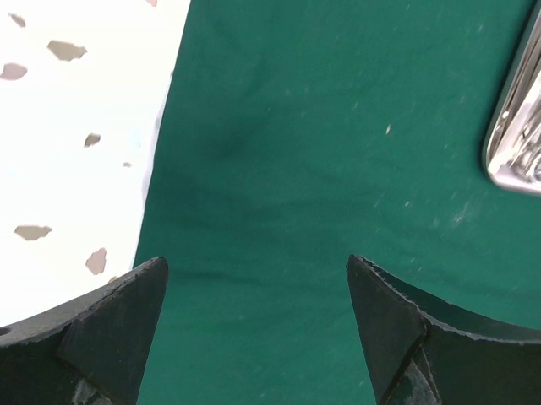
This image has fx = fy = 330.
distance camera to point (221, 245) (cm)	22.6
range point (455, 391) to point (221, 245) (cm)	17.8
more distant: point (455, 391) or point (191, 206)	point (191, 206)
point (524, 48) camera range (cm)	23.3
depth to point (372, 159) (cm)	23.5
